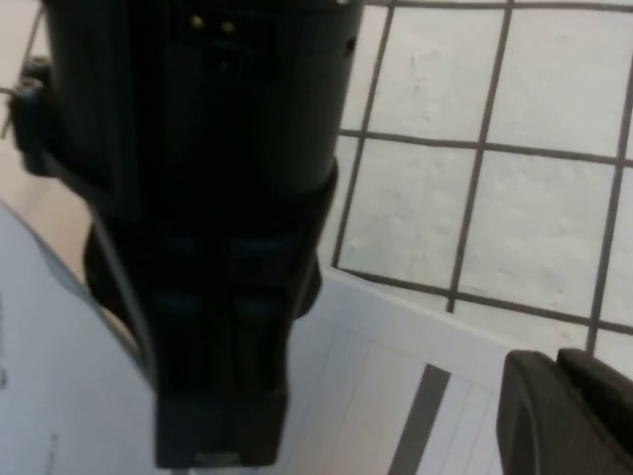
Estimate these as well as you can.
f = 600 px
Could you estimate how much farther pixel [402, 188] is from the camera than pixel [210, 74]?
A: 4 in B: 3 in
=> A
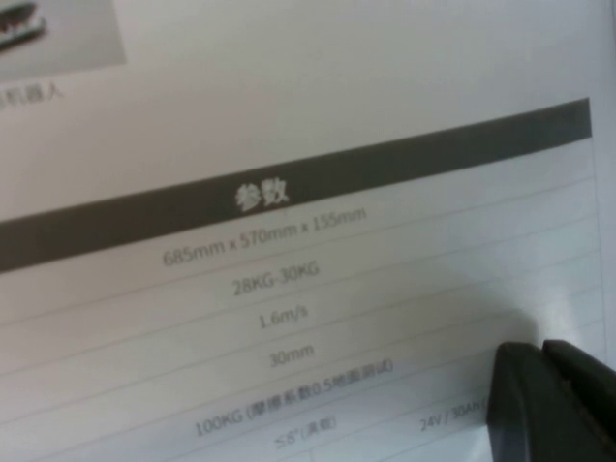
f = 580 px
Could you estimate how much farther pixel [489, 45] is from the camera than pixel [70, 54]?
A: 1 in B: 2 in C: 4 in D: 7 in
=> A
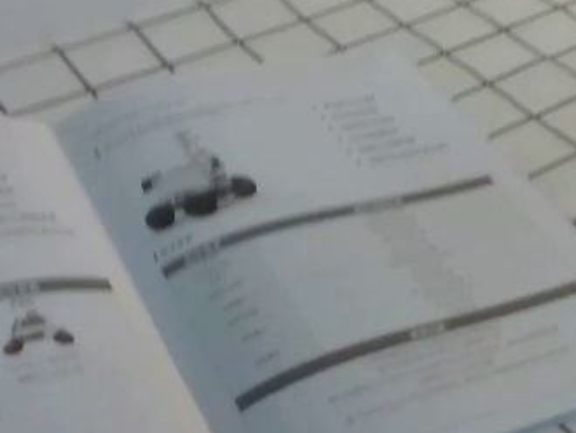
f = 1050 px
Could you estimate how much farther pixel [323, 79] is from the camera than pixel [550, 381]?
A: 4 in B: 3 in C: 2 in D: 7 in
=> D
